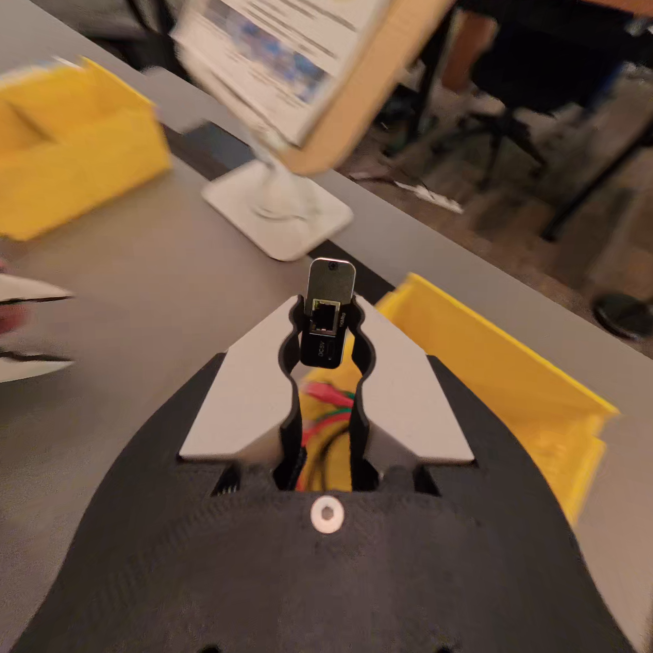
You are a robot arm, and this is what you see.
Query: What is the direct line distance between the point at (391, 190) and the point at (312, 24) (centimetres)? Format: JSON
Result: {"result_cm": 145.3}
Query: Estimate the distance from the camera to the point at (613, 277). In centimetres, please. Format: JSON
Result: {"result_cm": 133.7}
Query: Report the depth difference of the point at (391, 190) with respect to the point at (167, 56). In centimetres, please. Format: JSON
Result: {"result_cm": 43.4}
Query: Pick the farther one: the point at (24, 597) or the point at (606, 324). Format: JSON
Result: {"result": "point at (606, 324)"}
Query: Please report the distance between the lens and the point at (84, 349). In centimetres, please. Format: JSON
Result: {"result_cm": 35.0}
Query: So how far away from us is the point at (312, 24) in this picture (centimetres)? Format: JSON
Result: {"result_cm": 25.7}
Query: Let me check the distance from the point at (84, 349) to the point at (613, 277). In centimetres, please. Format: JSON
Result: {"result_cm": 199.0}
